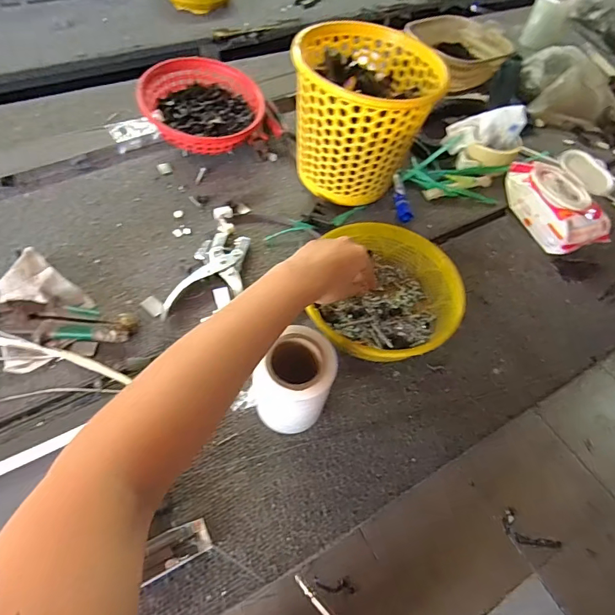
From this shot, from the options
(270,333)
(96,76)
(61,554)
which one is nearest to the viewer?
(61,554)

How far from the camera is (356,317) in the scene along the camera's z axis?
51.2 cm

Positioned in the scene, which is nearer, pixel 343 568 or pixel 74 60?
pixel 74 60

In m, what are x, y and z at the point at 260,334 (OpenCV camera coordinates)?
(-0.038, 0.022, 0.337)

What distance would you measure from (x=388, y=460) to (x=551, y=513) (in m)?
1.497

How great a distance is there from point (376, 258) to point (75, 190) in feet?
1.568

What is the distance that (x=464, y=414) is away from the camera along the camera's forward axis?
1.598 ft

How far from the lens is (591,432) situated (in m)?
1.698

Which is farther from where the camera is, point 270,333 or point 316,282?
point 316,282

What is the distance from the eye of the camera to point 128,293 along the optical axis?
0.542 m

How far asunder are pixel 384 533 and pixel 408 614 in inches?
9.01

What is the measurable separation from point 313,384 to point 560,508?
5.451ft

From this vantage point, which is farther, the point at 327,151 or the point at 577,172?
the point at 577,172

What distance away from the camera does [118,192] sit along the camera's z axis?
655 millimetres

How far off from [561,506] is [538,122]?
4.635 ft

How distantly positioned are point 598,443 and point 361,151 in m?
1.754

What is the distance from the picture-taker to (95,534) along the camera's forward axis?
0.187 metres

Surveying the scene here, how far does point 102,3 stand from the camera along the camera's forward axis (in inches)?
54.73

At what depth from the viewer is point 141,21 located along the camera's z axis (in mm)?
1306

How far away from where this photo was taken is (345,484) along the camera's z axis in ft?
1.413

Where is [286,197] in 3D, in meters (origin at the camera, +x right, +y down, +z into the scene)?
(-0.034, -0.178, 0.672)

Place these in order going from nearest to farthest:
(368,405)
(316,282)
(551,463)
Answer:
(316,282)
(368,405)
(551,463)

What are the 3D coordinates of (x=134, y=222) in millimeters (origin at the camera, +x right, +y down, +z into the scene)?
(-257, -125, 617)
